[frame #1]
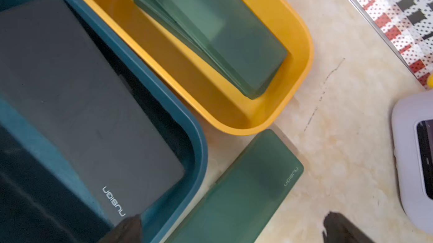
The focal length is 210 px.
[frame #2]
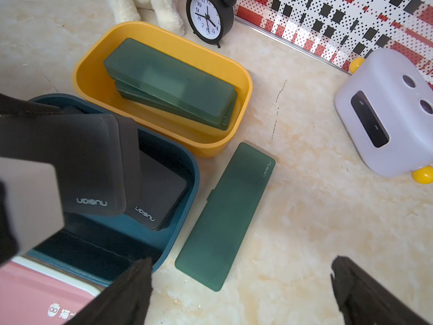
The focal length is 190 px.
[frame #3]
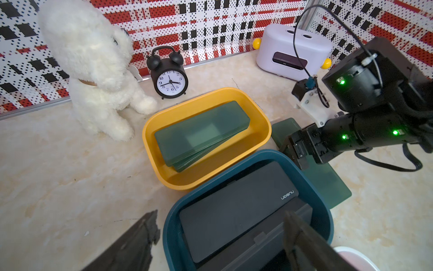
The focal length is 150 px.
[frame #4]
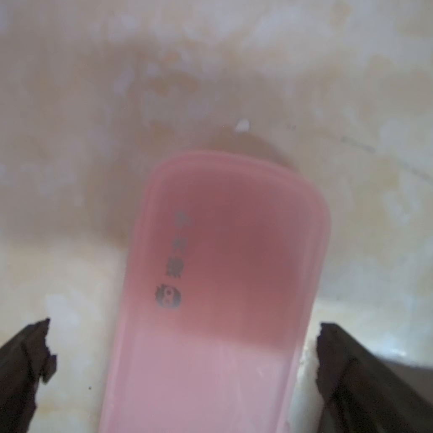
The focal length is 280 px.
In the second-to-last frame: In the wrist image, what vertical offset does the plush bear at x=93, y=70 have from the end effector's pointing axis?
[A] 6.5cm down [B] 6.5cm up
B
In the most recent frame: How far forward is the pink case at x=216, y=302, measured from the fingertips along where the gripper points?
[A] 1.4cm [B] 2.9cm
B
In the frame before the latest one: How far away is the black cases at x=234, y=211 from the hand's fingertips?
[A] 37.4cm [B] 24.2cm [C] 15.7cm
C
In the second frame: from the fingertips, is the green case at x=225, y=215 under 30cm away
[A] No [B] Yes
B
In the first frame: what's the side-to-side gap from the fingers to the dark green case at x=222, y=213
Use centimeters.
1.1cm left
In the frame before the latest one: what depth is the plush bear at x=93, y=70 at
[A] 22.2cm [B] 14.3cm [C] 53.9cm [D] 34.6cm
A
